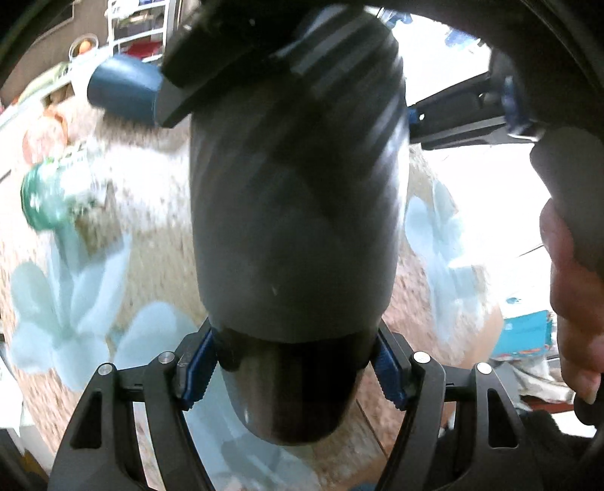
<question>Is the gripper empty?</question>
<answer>No, it is holding a dark grey object.</answer>
<question>Distance to the point at (144,105) exceeds distance to the point at (290,294) by how much? I need it in m. Answer in JSON.</question>
<answer>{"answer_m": 0.096}</answer>
<question>is the point at (239,396) more distant from the lens than the point at (446,244)
Answer in JSON.</question>
<answer>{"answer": false}</answer>
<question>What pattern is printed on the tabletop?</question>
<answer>Floral</answer>
<question>If I'm looking through this camera, how far away is the tall dark grey cup seen at (298,212)? I need it in m. Answer in JSON.</question>
<answer>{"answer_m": 0.052}</answer>
<question>Is the beige counter seen at (151,181) nearer than 0.093 m to the camera or not? Answer in JSON.</question>
<answer>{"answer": false}</answer>
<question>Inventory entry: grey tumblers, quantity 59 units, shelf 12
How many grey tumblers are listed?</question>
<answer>The entry lists 59 units of grey tumblers.</answer>
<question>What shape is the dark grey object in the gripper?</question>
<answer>A tapered cylinder</answer>
